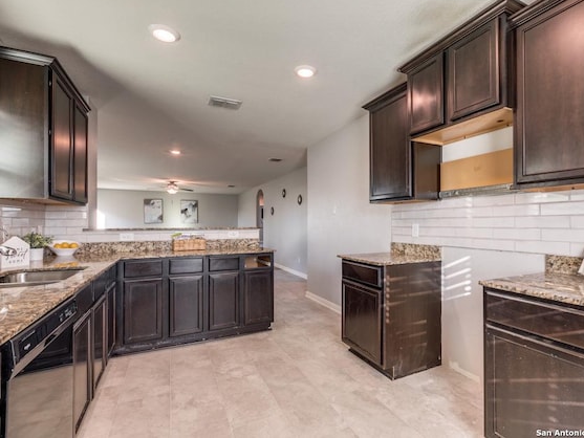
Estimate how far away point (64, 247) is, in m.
3.04
